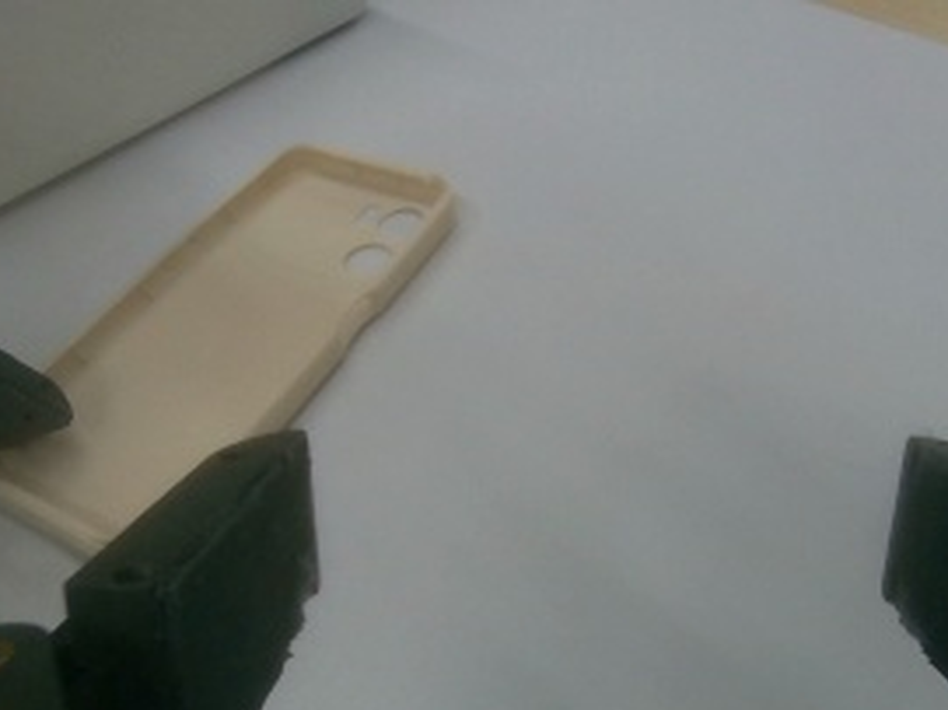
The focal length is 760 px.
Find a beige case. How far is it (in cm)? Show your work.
Position in the image: (194, 372)
Endpoints: (36, 524), (397, 172)
Span in pixels = sqrt((397 - 36)**2 + (524 - 172)**2) = 504 px
Physical span ~ 17.4 cm
Depth = focal length * physical span / span in pixels = 760 * 17.4 / 504 = 26.2 cm
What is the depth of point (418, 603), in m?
0.20
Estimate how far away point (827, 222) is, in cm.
27.0
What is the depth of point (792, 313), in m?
0.25
